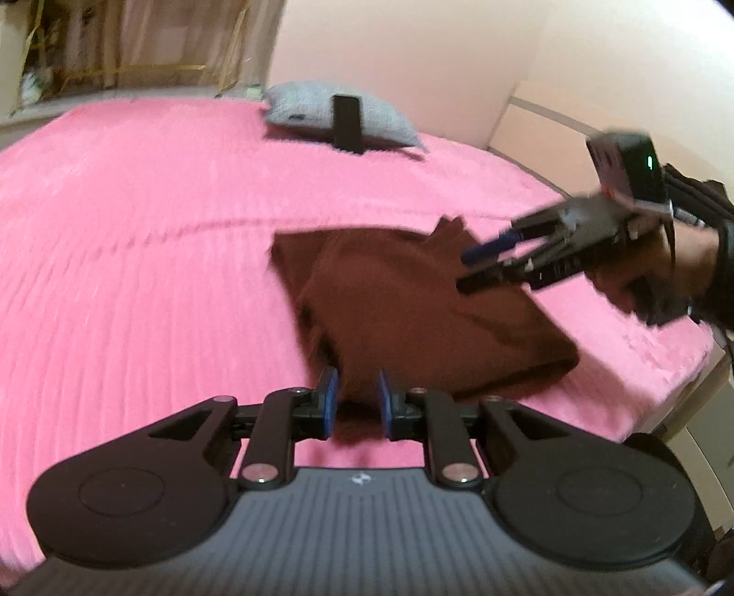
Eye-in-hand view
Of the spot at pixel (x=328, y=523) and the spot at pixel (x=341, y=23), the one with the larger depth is the spot at pixel (x=341, y=23).
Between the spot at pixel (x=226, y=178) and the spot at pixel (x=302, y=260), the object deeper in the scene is the spot at pixel (x=226, y=178).
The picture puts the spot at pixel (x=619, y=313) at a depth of 48 cm.
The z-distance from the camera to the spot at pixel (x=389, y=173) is 69 cm.
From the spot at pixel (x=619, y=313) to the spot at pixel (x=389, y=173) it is 53 cm.
